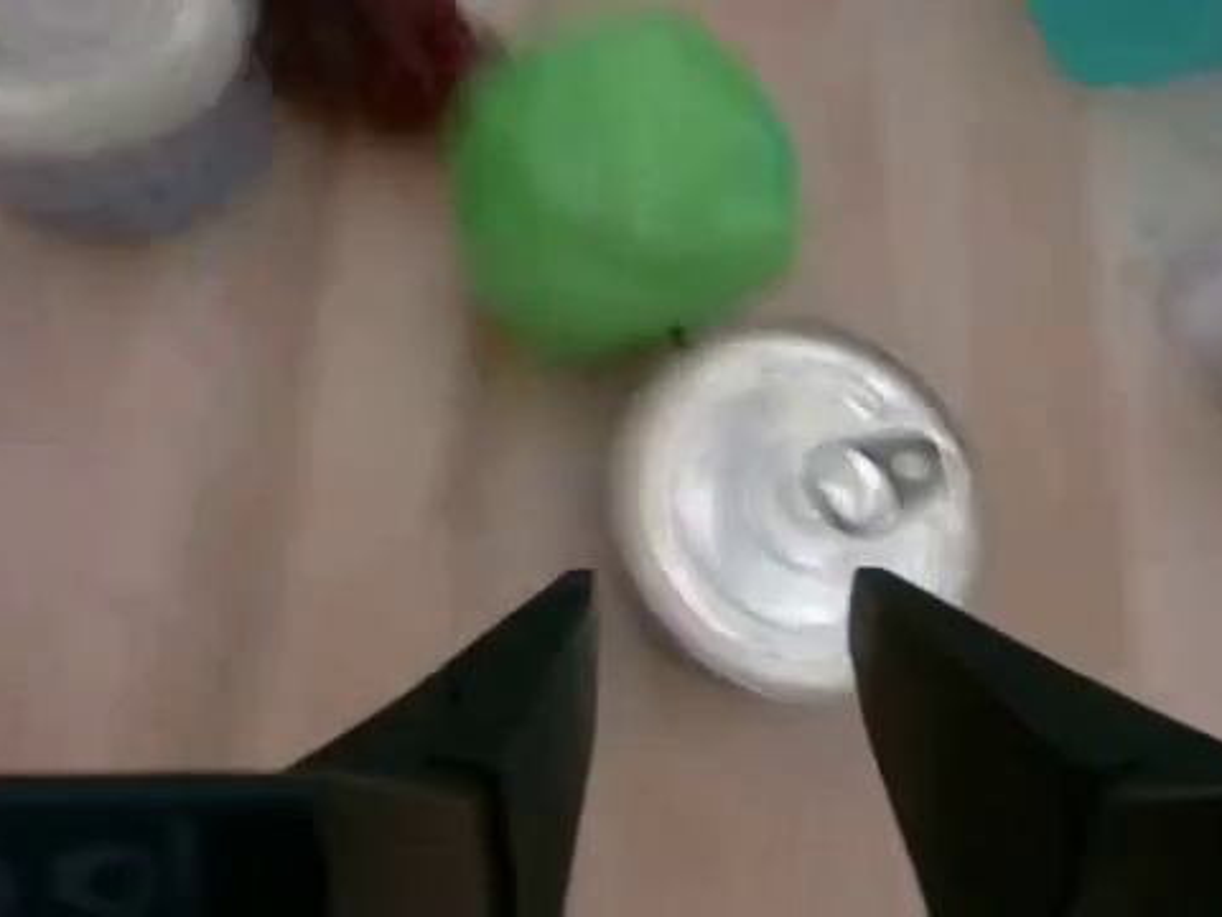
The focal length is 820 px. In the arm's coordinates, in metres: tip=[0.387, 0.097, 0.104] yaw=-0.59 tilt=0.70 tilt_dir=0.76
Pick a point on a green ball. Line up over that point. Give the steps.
Green ball: at (625, 177)
Going straight down, the gripper lands at: (612, 659)
Offset right in the image: about -0.008 m
Offset up in the image: about 0.091 m
Image right, in the arm's axes = (cos(yaw), sin(yaw)) = (cos(-0.59), sin(-0.59)) = (0.831, -0.556)
Image up, in the arm's axes = (-sin(yaw), cos(yaw)) = (0.556, 0.831)
Move = offset right * image right + offset up * image up = -0.008 * (0.831, -0.556) + 0.091 * (0.556, 0.831) = (0.044, 0.080) m
New position = tip + move = (0.387, 0.097) + (0.044, 0.080) = (0.431, 0.177) m
Length of the move = sqrt(0.044^2 + 0.080^2) = 0.091 m
Lined up to begin with (within 0.02 m)? 0.091 >= 0.02, so no
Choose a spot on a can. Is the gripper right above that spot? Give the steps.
Can: at (793, 541)
Going straight down, the gripper lands at: (612, 659)
Offset right in the image: about 0.038 m
Offset up in the image: about 0.026 m
Image right, in the arm's axes = (cos(yaw), sin(yaw)) = (cos(-0.59), sin(-0.59)) = (0.831, -0.556)
Image up, in the arm's axes = (-sin(yaw), cos(yaw)) = (0.556, 0.831)
Move = offset right * image right + offset up * image up = 0.038 * (0.831, -0.556) + 0.026 * (0.556, 0.831) = (0.046, 0.000) m
New position = tip + move = (0.387, 0.097) + (0.046, 0.000) = (0.433, 0.097) m
Length of the move = sqrt(0.046^2 + 0.000^2) = 0.046 m
Lined up (within 0.02 m)? 0.046 >= 0.02, so no
